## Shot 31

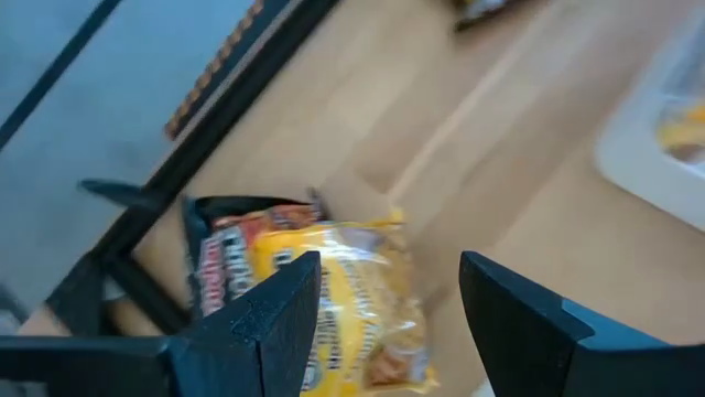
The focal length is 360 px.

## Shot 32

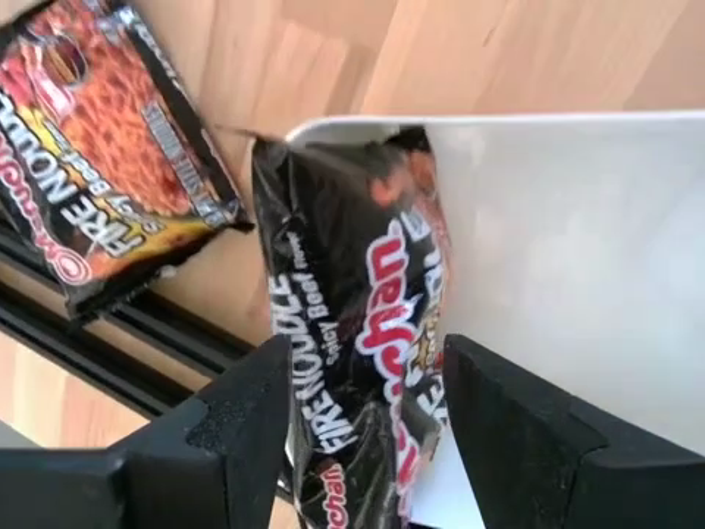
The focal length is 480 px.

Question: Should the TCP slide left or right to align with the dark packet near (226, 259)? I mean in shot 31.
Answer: Easy: left.

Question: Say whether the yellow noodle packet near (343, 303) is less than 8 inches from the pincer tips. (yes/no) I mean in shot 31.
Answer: yes

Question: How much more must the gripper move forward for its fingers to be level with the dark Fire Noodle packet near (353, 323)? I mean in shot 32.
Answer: Close to 0.5 inches.

